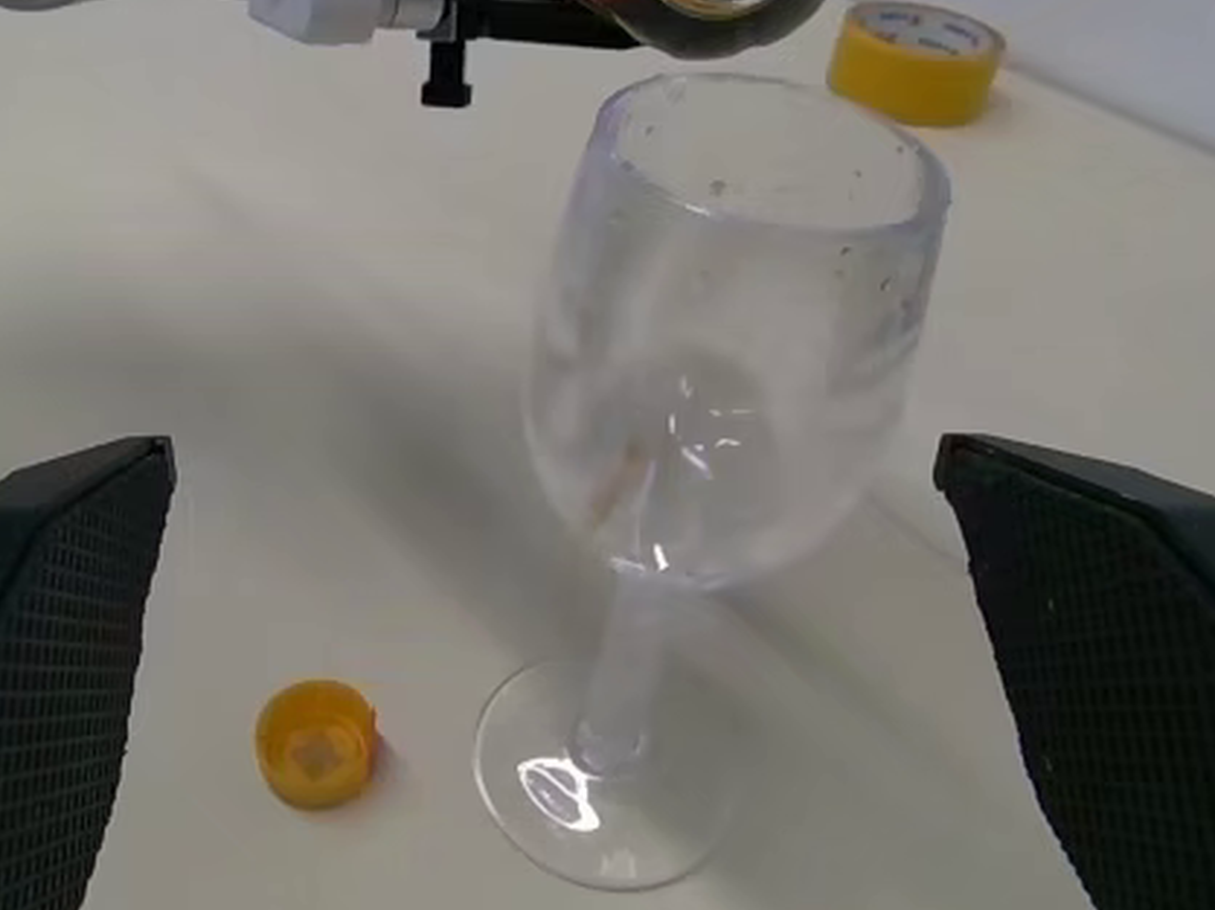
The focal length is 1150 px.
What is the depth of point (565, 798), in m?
0.295
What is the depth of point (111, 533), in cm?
8.8
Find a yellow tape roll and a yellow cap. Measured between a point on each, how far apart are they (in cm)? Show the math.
Yellow tape roll: at (922, 65), depth ≈ 59.2 cm
Yellow cap: at (315, 739), depth ≈ 29.3 cm
Offset across the image ≈ 37.9 cm
Depth offset = 59.2 - 29.3 = 29.9 cm
Straight-line distance = sqrt(offset across the image^2 + depth offset^2) = sqrt(37.9^2 + 29.9^2) = 48.3 cm
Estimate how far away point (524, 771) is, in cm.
30.0
